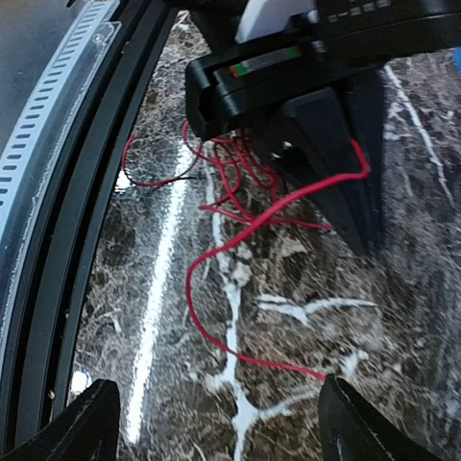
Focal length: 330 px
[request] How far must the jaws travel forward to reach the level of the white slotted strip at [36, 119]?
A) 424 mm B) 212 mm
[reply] B)
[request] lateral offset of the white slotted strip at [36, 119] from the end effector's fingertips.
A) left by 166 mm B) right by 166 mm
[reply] A)
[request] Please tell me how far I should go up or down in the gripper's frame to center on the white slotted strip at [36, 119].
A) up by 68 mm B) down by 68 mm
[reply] A)
